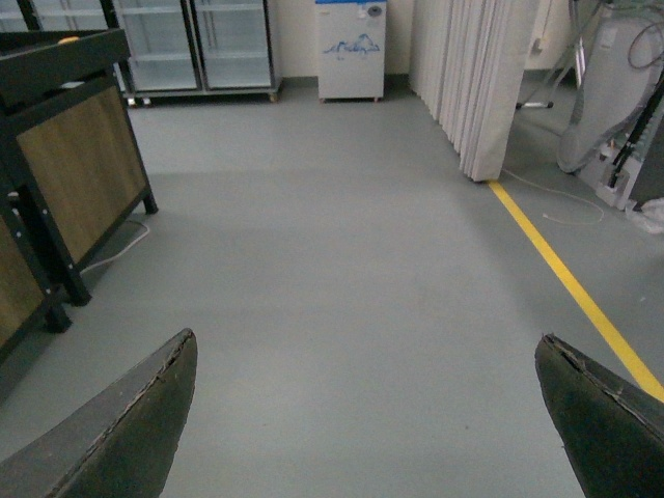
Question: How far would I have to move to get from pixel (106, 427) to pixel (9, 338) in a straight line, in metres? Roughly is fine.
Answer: 1.21 metres

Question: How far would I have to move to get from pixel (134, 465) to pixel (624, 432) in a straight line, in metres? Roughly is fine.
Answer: 0.09 metres

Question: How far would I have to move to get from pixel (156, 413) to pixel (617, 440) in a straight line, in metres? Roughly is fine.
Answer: 0.09 metres

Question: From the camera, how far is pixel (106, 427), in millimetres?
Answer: 67 millimetres

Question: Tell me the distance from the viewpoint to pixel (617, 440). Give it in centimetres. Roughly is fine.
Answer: 7 centimetres

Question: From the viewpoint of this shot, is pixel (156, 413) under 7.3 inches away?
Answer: yep

